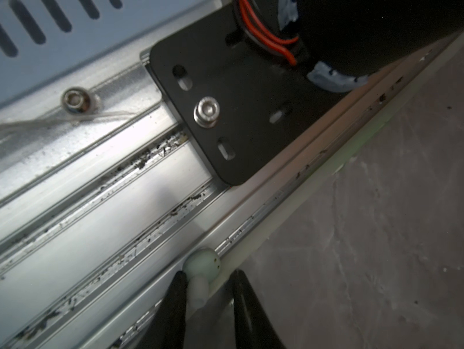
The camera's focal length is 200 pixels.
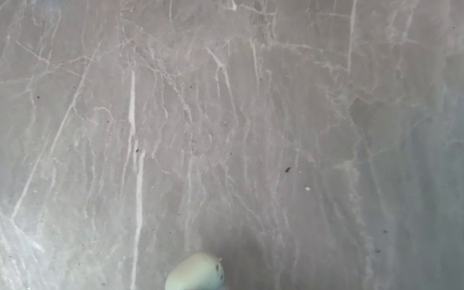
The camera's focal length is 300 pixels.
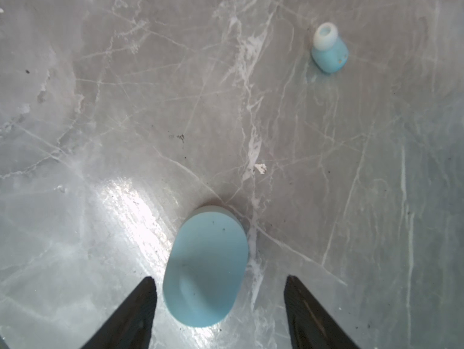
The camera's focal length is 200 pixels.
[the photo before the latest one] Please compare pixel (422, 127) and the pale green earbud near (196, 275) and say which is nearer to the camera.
pale green earbud near (196, 275)
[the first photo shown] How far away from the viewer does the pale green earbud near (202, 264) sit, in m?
0.088
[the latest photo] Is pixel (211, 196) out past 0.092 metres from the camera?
Yes
